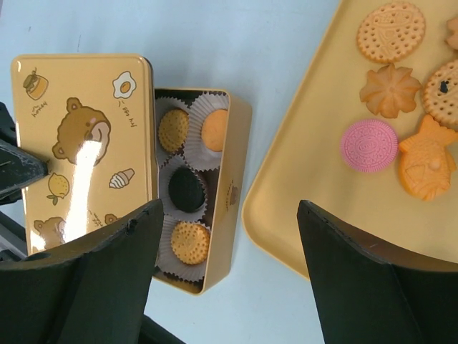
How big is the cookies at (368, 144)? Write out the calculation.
Actual size ≈ 4.4 cm
Endpoints: (368, 119), (368, 172)
Size in pixels = 172 − 119 = 53 px
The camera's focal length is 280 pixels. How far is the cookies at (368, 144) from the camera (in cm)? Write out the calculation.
Distance from the camera = focal length × actual size / size in pixels = 280 × 4.4 / 53 = 23.2 cm
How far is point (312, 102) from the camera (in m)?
0.256
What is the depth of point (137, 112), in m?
0.228
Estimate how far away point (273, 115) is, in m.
0.276
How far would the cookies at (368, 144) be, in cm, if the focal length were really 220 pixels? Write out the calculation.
Distance from the camera = focal length × actual size / size in pixels = 220 × 4.4 / 53 = 18.3 cm
